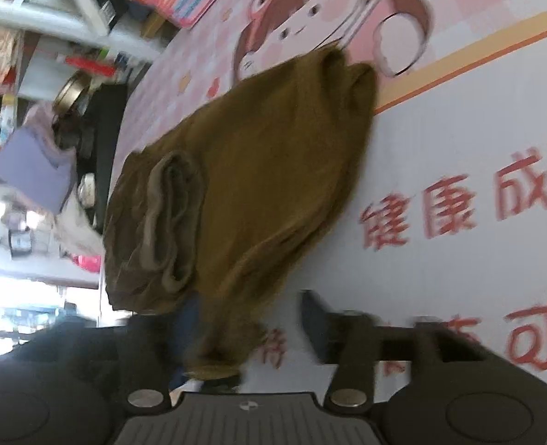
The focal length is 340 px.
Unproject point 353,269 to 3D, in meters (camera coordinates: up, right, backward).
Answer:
(-0.025, 0.043, -0.182)

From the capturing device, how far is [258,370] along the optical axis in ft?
0.74

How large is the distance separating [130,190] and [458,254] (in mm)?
327

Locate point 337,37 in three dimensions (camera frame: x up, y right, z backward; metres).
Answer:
(0.130, 0.047, -0.216)

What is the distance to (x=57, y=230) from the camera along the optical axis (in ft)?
2.73

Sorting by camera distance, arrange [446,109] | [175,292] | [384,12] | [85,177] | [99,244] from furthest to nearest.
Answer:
[99,244], [85,177], [175,292], [384,12], [446,109]

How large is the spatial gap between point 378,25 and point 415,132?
8.3 centimetres

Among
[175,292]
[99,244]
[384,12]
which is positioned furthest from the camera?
[99,244]

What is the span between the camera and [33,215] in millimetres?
2166

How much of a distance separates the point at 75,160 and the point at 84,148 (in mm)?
39

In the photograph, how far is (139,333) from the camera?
0.269 feet

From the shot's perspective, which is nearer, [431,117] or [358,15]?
[431,117]

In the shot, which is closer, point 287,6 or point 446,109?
point 446,109

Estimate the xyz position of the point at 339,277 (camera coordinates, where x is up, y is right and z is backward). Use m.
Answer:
(-0.031, 0.037, -0.189)

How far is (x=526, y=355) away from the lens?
10.3 cm

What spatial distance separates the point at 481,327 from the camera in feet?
0.40

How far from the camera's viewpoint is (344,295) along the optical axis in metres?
0.18

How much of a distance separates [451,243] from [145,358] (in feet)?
0.43

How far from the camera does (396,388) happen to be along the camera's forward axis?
14.7 cm

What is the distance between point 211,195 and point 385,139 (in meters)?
0.16

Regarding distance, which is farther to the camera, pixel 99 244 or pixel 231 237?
pixel 99 244

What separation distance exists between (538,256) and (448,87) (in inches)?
3.66

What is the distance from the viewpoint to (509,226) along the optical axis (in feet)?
0.39
